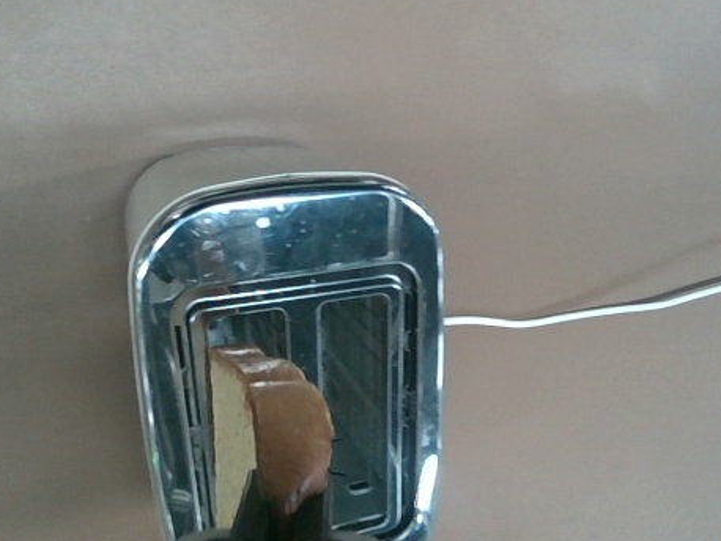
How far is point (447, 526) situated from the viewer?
0.612 metres

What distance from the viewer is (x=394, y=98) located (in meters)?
0.470

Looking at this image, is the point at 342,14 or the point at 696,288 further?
the point at 696,288

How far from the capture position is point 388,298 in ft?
0.999

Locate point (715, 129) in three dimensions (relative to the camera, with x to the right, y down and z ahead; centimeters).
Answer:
(33.6, -13.3, 59.3)

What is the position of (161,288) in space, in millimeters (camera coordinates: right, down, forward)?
(-88, 8, 264)

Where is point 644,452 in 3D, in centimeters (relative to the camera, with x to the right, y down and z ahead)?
(31.8, 20.4, 68.7)

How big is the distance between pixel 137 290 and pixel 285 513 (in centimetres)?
15.9

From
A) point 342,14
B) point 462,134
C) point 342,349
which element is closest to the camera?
point 342,349

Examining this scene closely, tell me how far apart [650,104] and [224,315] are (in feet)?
1.509

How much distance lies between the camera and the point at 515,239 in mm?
545

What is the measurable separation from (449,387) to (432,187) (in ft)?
0.615

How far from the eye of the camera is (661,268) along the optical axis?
618mm

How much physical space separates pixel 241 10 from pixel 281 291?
0.233m

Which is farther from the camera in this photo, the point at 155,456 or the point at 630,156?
the point at 630,156

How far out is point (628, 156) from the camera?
1.854ft

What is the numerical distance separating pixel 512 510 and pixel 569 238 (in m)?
0.292

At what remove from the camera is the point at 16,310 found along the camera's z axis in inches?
16.15

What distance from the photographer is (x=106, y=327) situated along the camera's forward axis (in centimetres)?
43.6

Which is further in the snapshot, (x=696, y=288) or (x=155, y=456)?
(x=696, y=288)

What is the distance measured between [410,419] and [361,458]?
0.154 feet

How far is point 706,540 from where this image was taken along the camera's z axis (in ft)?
2.558

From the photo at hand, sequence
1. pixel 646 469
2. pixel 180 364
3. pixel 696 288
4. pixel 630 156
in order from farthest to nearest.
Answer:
pixel 646 469
pixel 696 288
pixel 630 156
pixel 180 364
